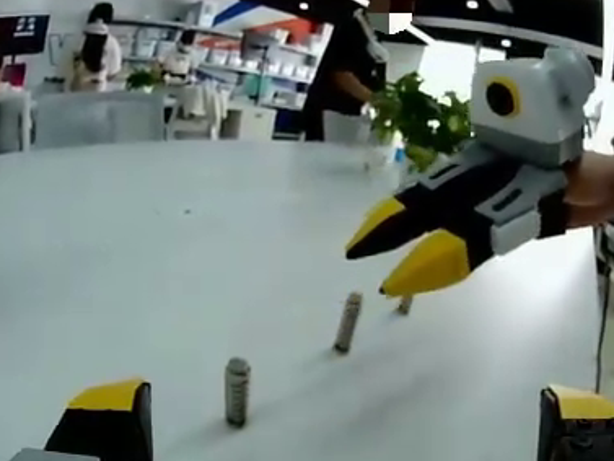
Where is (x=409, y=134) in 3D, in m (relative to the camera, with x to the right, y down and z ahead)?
(0.269, -0.258, 0.867)

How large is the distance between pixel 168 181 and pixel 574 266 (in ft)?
2.876

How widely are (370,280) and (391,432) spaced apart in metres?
0.225

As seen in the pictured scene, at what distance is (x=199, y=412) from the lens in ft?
0.672

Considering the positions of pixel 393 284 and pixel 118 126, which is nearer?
pixel 393 284

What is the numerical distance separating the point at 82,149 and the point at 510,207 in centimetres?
104.5

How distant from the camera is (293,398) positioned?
23.2 centimetres

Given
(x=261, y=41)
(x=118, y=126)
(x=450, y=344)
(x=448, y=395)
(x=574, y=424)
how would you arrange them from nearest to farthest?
(x=574, y=424) < (x=448, y=395) < (x=450, y=344) < (x=118, y=126) < (x=261, y=41)

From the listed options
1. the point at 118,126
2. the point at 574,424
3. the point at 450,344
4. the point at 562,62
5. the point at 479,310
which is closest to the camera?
the point at 574,424

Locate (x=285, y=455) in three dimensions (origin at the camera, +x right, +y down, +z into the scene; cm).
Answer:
(-1.8, 14.1, 18.5)

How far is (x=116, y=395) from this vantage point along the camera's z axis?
8.5 cm

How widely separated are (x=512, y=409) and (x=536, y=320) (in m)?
0.191

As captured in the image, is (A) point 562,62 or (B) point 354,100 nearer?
(A) point 562,62

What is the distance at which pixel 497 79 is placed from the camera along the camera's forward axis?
173mm

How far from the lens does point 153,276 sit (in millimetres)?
349

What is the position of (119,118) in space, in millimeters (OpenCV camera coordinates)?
(-607, -350, 945)

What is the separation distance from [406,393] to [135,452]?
0.231 metres

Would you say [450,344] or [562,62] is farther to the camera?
[450,344]

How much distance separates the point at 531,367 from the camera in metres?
0.280

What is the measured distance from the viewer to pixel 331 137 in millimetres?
1553

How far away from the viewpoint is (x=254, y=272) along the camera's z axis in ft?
1.288

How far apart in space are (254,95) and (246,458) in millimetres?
4311

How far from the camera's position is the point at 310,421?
214 mm
